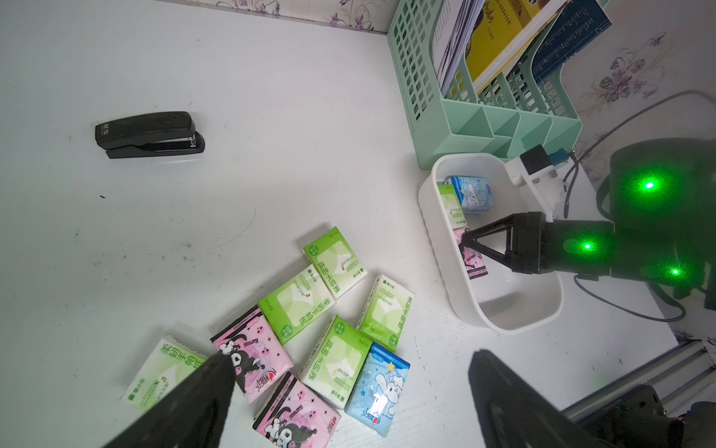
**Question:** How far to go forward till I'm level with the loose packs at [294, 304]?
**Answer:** 15.2 cm

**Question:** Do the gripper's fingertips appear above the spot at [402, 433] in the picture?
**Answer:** yes

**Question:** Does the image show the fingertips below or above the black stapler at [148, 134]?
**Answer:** below

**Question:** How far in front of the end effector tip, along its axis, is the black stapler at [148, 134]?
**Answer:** 24.7 cm

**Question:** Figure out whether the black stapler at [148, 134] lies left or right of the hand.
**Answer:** left

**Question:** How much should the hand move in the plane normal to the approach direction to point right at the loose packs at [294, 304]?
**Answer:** 6.7 cm left, then 12.0 cm down

